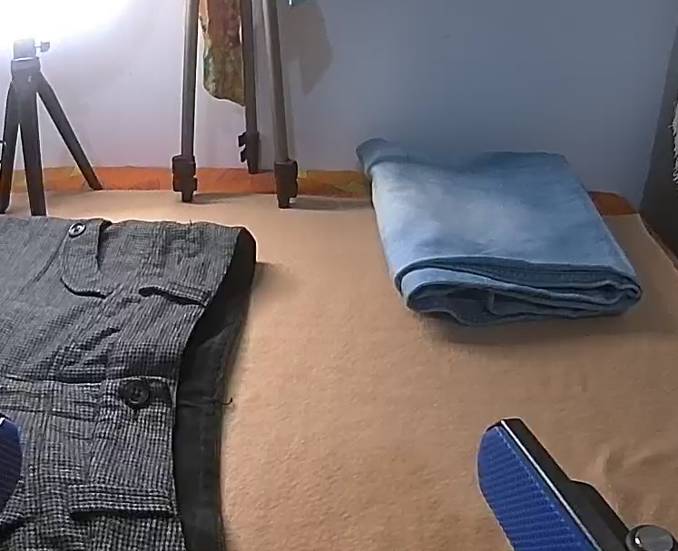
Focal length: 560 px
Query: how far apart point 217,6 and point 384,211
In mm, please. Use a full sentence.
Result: Going straight from point 217,6 to point 384,211 covers 275 millimetres.
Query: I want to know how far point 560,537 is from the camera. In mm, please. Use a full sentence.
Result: Looking through the camera, point 560,537 is about 81 millimetres away.
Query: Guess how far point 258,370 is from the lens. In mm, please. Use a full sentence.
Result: Point 258,370 has a depth from the camera of 388 millimetres.
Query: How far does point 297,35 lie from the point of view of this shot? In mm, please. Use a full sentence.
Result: Looking through the camera, point 297,35 is about 602 millimetres away.
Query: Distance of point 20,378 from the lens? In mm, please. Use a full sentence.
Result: Relative to the camera, point 20,378 sits at a depth of 333 millimetres.
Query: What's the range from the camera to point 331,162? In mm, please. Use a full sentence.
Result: From the viewpoint of this photo, point 331,162 is 690 millimetres away.
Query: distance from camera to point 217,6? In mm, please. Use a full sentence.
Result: From where the picture was taken, point 217,6 is about 525 millimetres away.
